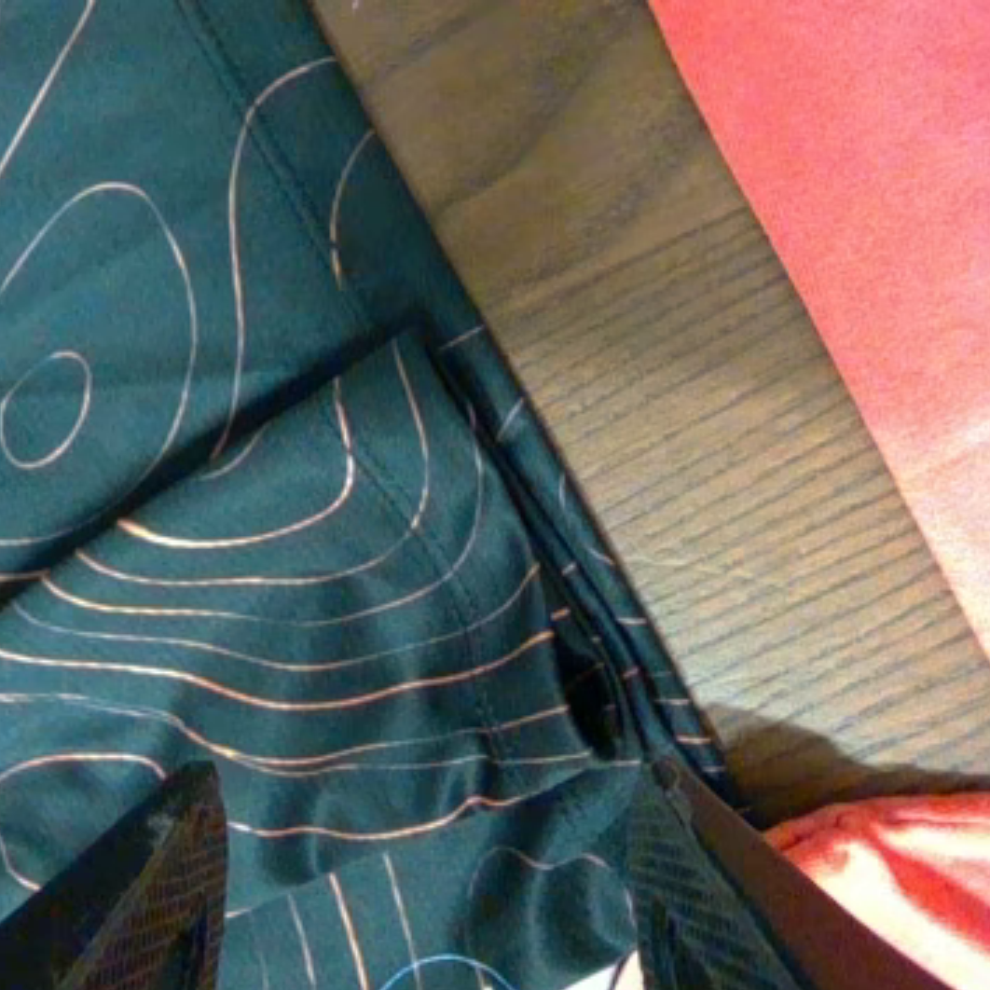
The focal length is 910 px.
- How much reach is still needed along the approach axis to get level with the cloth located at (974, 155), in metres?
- 0.085 m.
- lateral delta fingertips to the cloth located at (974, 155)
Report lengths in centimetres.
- 8.9 cm to the right.
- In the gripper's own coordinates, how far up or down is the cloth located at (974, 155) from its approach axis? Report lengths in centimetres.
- 6.1 cm up.
